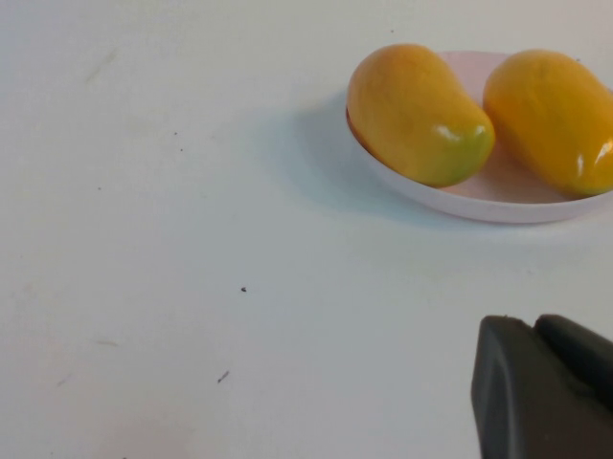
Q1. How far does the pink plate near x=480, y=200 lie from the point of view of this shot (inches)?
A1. About 11.8 inches.

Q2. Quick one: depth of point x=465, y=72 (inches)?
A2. Roughly 17.0 inches from the viewpoint.

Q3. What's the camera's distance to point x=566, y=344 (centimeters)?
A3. Maybe 9.7 centimeters.

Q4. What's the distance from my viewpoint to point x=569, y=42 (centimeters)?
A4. Maybe 48.8 centimeters.

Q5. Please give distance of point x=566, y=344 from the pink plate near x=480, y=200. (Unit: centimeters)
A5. They're about 21.1 centimeters apart.

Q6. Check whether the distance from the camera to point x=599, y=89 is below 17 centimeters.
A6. no

